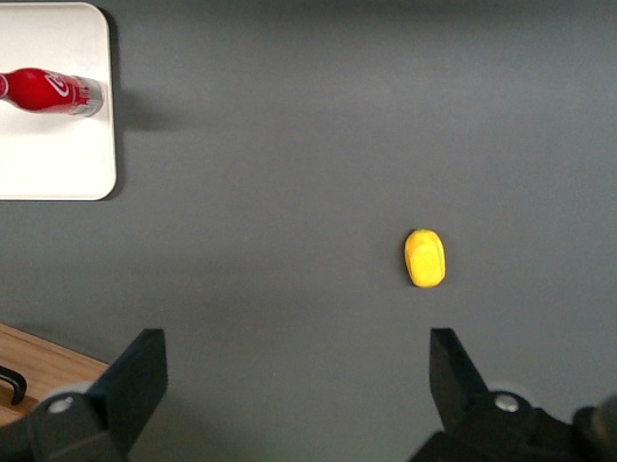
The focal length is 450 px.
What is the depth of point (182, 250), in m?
0.638
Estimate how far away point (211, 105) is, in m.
0.613
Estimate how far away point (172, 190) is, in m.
0.628
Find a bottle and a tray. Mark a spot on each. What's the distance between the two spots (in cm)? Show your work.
Bottle: at (37, 90), depth: about 49.2 cm
Tray: at (6, 153), depth: about 62.6 cm
Difference across the image: about 14.4 cm
Depth difference = 62.6 - 49.2 = 13.4 cm
Distance = sqrt(difference across the image^2 + depth difference^2) = sqrt(14.4^2 + 13.4^2) = 19.7 cm
